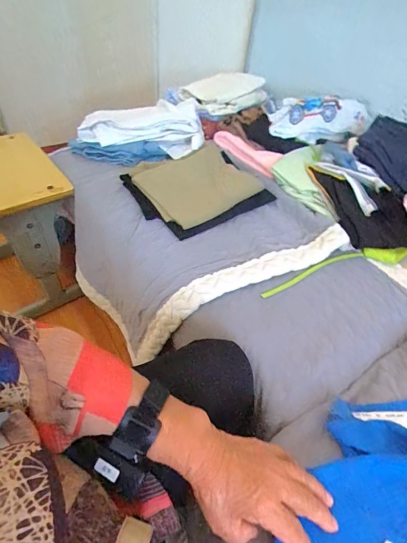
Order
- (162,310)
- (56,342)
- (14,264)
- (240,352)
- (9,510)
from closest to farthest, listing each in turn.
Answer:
(9,510) < (56,342) < (240,352) < (162,310) < (14,264)

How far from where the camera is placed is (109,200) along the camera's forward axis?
726mm

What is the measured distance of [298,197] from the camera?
27.45 inches

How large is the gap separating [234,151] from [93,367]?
662mm

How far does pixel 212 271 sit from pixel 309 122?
49.3 cm

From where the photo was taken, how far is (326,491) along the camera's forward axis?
33.4 centimetres

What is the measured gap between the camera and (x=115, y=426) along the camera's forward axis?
0.974 ft

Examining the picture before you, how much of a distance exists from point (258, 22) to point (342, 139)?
1.575ft

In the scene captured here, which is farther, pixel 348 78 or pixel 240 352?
pixel 348 78

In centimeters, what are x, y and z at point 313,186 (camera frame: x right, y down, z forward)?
(23.5, -18.2, 69.7)

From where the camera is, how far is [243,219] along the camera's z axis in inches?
25.76

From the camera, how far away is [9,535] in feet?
0.565

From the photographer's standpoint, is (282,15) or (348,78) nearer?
(282,15)

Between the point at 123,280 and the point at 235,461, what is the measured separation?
18.44 inches

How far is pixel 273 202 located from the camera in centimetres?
68.9

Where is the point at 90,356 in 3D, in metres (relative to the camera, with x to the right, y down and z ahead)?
(-0.107, 0.080, 0.307)

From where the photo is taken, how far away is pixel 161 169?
2.274 ft

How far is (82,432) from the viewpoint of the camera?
1.000ft

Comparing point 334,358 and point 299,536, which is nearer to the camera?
point 299,536

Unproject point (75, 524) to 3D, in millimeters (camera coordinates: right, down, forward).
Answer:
(-96, 190, 244)

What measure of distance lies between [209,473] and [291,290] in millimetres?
321

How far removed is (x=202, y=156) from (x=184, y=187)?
111mm

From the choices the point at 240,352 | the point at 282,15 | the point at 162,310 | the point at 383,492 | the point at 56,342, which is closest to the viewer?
the point at 56,342
